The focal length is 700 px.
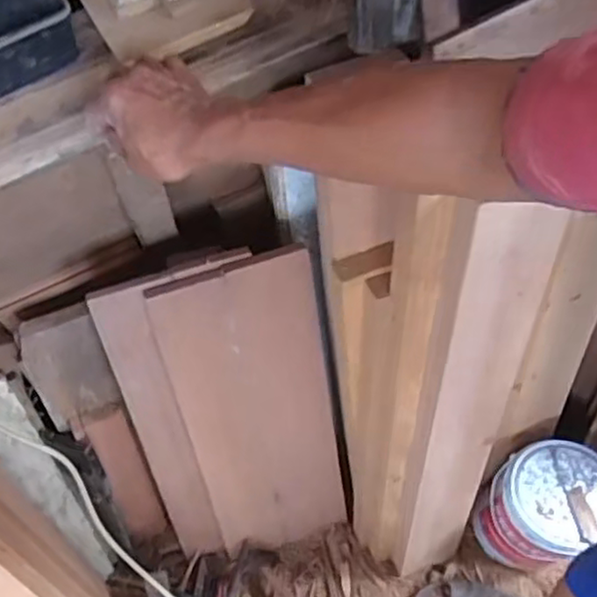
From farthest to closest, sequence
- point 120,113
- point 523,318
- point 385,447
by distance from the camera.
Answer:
point 385,447
point 523,318
point 120,113

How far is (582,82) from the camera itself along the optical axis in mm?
346

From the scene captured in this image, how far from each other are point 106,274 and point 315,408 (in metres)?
0.398

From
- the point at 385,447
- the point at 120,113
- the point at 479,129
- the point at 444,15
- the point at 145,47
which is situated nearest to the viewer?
the point at 479,129

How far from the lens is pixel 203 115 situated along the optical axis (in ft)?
1.914

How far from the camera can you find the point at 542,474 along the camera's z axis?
1.114 m

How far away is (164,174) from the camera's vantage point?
1.952 ft

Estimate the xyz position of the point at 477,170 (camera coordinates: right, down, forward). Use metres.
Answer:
(0.102, -0.071, 0.425)

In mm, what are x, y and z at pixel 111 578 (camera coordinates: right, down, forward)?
(-347, 520, 1219)

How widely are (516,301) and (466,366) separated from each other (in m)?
0.114

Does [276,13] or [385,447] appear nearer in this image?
[276,13]

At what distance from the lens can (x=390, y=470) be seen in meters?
1.019

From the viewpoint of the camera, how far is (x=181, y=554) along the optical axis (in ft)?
4.049

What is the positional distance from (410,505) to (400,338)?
1.208ft

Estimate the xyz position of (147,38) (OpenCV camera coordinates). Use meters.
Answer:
(-0.150, -0.251, 0.721)

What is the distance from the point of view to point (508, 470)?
1.130 m

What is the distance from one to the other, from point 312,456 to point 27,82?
28.86 inches

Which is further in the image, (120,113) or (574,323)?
(574,323)

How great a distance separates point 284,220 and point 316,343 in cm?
19.0

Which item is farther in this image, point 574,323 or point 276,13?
point 574,323

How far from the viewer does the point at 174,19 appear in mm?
720

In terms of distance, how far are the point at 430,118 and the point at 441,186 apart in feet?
0.175

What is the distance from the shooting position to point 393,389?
90.3 centimetres
